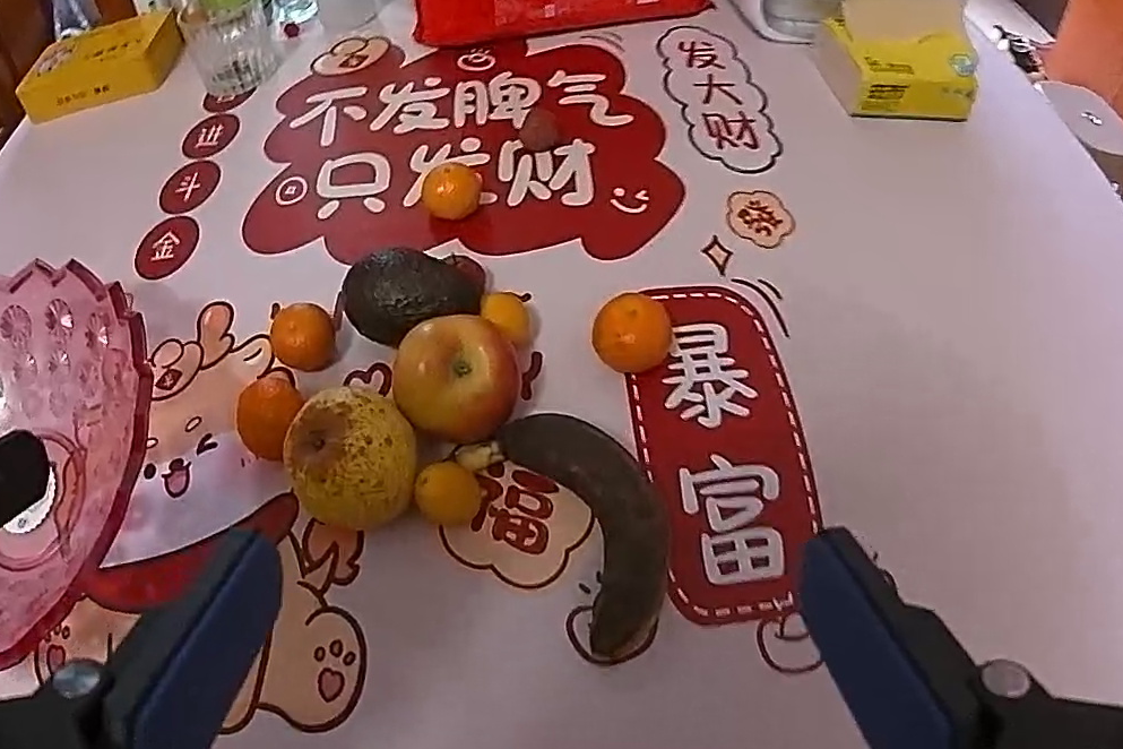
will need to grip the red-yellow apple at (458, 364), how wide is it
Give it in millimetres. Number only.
66
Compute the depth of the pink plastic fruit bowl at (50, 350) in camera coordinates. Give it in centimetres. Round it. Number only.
38
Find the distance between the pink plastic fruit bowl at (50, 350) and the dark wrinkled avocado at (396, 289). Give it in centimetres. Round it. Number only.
25
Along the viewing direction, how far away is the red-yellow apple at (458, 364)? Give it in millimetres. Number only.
348
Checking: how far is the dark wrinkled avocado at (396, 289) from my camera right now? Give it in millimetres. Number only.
382
